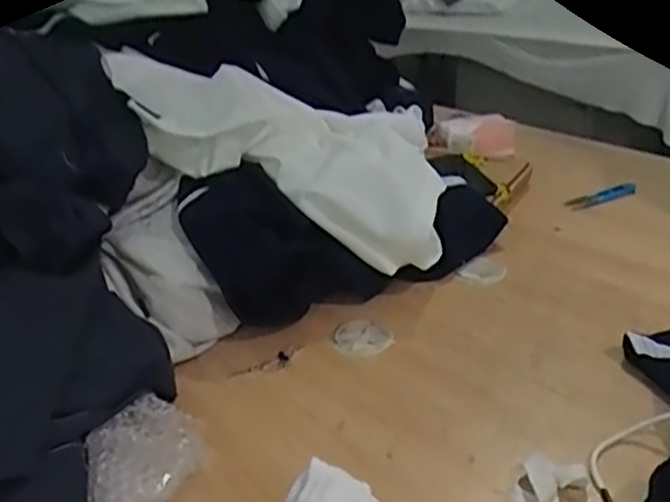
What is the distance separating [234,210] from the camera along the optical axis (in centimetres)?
74.8

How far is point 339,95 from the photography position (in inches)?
41.70

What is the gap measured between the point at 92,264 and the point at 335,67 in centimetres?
49.7

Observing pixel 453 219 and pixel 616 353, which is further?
pixel 453 219

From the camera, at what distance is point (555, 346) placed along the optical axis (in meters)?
0.721

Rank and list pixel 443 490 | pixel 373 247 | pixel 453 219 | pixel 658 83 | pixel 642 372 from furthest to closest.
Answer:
pixel 658 83
pixel 453 219
pixel 373 247
pixel 642 372
pixel 443 490

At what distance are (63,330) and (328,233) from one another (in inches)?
12.12

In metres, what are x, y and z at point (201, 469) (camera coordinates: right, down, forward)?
(-0.111, 0.181, 0.579)

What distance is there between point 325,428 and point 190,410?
0.125 m

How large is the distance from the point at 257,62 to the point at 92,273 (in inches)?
14.33

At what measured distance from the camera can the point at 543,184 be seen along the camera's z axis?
3.496ft

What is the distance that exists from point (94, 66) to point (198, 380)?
371 millimetres

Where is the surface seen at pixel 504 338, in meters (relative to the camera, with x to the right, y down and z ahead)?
(0.179, 0.092, 0.735)

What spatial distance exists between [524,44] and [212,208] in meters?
1.528

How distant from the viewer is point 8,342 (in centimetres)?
71.0

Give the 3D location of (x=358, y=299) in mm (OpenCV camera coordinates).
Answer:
(28, 56, 808)

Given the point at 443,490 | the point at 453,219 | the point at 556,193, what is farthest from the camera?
the point at 556,193

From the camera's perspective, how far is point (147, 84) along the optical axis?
0.808m

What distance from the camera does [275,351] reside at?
76.0 cm

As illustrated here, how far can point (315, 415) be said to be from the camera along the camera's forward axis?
0.642 m

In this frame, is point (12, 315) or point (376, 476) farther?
point (12, 315)

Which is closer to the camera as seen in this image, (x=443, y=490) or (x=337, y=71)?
(x=443, y=490)

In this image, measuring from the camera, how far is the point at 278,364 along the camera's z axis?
72.3cm
